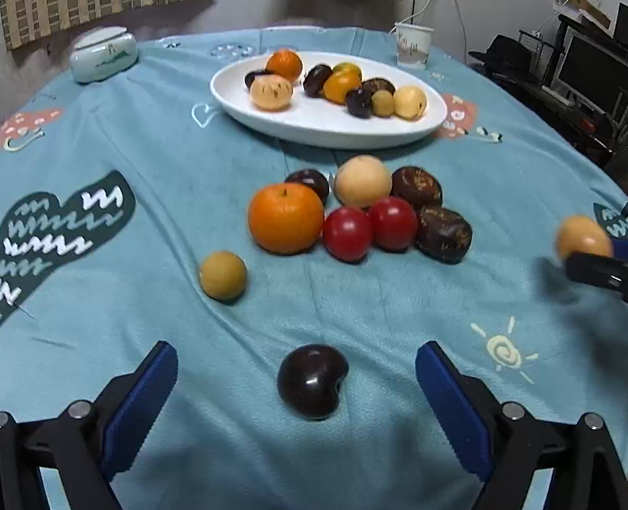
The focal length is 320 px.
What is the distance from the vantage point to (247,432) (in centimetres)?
12.1

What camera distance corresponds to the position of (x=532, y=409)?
12.5 centimetres

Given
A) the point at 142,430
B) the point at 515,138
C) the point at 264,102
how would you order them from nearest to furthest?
the point at 142,430, the point at 264,102, the point at 515,138

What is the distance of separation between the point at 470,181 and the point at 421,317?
0.515 ft

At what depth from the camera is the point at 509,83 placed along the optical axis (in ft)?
3.216

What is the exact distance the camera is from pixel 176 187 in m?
0.224

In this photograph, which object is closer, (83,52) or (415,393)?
(415,393)

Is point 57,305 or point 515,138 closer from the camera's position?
point 57,305

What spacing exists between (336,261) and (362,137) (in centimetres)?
10.9

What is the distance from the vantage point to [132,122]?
0.959ft

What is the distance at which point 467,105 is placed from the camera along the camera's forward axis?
353 millimetres

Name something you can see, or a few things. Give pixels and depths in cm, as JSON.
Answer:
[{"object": "dark plum", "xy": [312, 382], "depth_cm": 12.2}]

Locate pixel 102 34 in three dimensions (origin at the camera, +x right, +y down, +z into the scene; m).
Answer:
(-0.376, -0.404, 0.385)

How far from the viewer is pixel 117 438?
0.059m

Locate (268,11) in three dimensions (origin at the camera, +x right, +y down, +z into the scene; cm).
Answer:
(-15.1, -89.7, 92.9)

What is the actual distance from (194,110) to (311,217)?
0.757ft

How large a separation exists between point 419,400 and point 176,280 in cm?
14.4

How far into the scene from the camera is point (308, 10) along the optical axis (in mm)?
952
